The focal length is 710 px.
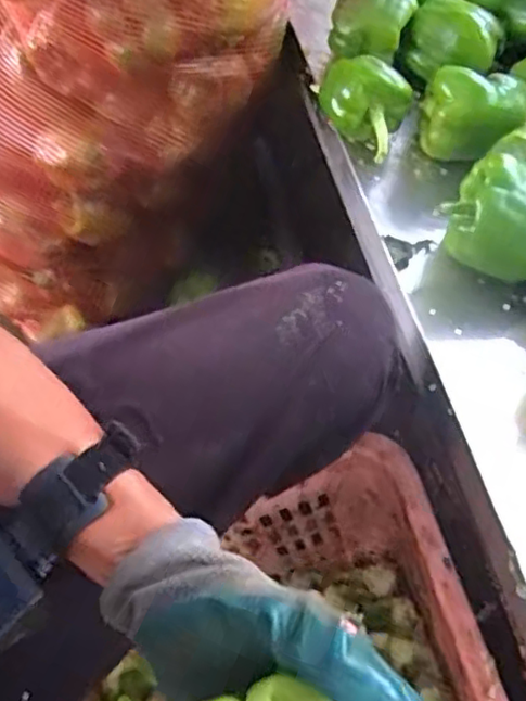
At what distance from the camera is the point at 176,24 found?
1.918ft

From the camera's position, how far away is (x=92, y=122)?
2.296ft

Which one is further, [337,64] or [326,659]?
[337,64]

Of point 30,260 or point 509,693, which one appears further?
point 30,260

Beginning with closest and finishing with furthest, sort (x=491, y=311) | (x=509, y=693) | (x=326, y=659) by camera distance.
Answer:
(x=326, y=659) < (x=509, y=693) < (x=491, y=311)

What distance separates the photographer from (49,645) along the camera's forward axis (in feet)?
1.38

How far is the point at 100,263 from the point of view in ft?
2.69

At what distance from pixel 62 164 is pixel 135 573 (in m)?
0.49

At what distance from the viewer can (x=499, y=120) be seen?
540 millimetres

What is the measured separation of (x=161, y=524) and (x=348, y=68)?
39.7cm

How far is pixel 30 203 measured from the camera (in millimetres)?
755

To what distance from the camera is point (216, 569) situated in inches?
12.85

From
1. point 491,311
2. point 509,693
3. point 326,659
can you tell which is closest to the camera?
point 326,659

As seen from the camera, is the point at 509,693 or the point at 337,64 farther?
the point at 337,64

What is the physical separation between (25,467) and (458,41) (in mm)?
485

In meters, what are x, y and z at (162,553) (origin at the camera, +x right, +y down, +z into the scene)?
(-0.047, 0.094, 0.335)

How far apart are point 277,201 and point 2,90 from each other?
0.34 meters

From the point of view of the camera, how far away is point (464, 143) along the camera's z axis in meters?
0.56

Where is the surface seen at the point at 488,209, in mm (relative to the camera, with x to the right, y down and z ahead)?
(153, -96, 472)

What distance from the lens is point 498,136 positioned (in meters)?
0.55

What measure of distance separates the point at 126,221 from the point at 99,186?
6.2 cm

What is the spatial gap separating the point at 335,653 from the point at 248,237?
692 millimetres

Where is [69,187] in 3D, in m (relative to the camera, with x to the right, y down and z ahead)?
(-0.201, -0.172, 0.740)
